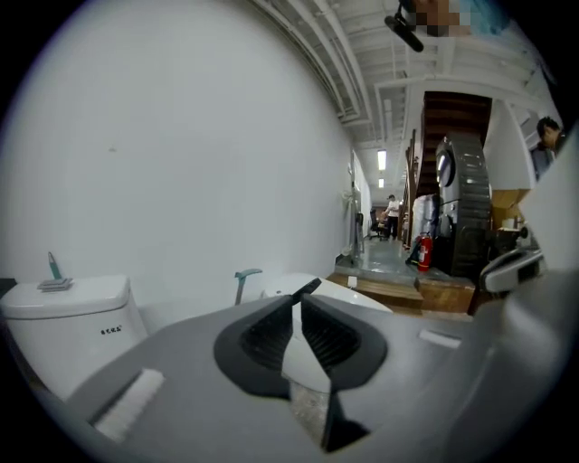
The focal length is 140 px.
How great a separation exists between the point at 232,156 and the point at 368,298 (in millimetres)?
918

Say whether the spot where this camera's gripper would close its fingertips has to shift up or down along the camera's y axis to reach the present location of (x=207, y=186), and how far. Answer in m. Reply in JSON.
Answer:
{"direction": "up", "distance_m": 0.203}

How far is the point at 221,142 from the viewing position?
1.448ft

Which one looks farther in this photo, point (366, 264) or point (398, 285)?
point (366, 264)

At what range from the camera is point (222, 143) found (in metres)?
0.446

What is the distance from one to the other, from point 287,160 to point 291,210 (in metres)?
0.311

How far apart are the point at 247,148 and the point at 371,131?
2.886m

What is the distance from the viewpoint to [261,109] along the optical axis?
1.872ft

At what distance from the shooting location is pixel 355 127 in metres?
2.170

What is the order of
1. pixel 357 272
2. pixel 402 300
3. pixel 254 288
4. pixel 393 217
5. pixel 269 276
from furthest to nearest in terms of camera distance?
pixel 393 217, pixel 357 272, pixel 402 300, pixel 269 276, pixel 254 288

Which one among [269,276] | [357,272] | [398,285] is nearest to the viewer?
[269,276]

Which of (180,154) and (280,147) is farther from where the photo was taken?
(280,147)

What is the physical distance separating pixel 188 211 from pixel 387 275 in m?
1.777

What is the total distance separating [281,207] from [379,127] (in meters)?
2.760

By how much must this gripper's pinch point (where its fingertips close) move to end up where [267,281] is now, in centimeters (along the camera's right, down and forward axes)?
(-13.9, 23.4, 59.7)

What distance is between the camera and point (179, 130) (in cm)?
31.1

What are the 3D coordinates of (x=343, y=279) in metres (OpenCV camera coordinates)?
(0.582, 0.574, 1.427)

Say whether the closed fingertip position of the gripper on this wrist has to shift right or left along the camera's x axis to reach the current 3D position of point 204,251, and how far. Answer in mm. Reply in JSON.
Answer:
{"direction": "left", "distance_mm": 319}

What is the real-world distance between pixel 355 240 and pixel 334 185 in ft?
2.495

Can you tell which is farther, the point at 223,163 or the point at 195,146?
the point at 223,163

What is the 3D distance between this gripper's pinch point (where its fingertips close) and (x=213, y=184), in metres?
0.494

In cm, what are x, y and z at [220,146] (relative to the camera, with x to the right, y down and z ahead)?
(-27.2, -31.8, 44.1)

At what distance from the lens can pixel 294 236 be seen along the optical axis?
0.898 m

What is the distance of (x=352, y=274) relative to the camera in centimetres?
153.5

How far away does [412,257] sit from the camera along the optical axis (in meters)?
1.402

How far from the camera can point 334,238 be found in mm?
1557

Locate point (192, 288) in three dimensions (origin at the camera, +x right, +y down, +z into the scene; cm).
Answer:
(-35.0, 21.2, 39.6)
